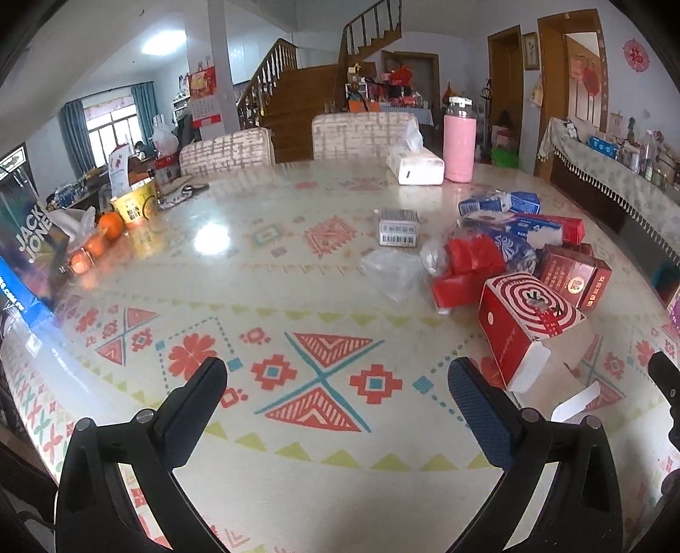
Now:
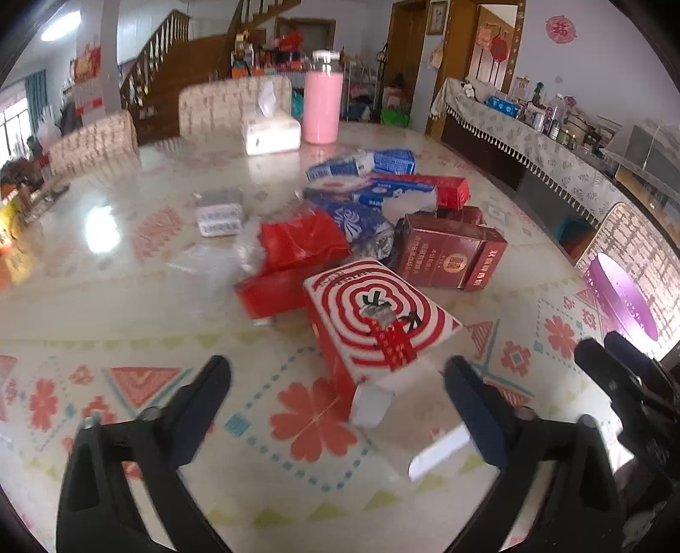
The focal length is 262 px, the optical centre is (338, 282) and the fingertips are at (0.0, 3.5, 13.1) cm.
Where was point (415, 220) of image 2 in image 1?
[551, 248]
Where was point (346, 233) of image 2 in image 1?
[503, 254]
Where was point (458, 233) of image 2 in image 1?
[579, 261]
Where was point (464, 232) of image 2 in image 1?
[583, 260]
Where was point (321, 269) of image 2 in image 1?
[493, 275]
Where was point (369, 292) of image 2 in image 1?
[530, 291]
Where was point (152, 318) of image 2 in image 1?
[340, 299]
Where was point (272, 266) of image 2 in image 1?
[455, 270]
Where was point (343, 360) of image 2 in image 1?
[522, 327]
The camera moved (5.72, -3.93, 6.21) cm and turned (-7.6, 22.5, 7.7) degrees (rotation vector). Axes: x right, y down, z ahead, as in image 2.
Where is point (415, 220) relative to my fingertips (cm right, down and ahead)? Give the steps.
In image 1: (551, 248)
Lens distortion: too large to triangulate
Depth by eye ≈ 18.8 cm
Right of the camera ≈ 5.8 cm
Down from the camera ≈ -4.7 cm
From the fingertips = (right, down, depth) − fingertips = (5.8, -4.7, 18.8) − (0.0, 3.5, 13.1) = (5.8, -8.2, 5.7) cm
Between the fingers? no
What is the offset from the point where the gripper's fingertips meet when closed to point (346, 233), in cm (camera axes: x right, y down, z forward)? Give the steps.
In image 1: (503, 254)
Lens distortion: too large to triangulate
Depth by eye ≈ 21.0 cm
Right of the camera = (x − centre x) × depth / focal length = (346 − 338) × 21.0 / 262 = 0.6 cm
Down from the camera = (y − centre y) × depth / focal length = (233 − 282) × 21.0 / 262 = -3.9 cm
From the fingertips = (right, down, depth) − fingertips = (0.6, -3.9, 21.0) − (0.0, 3.5, 13.1) = (0.6, -7.4, 7.9) cm
Between the fingers? no
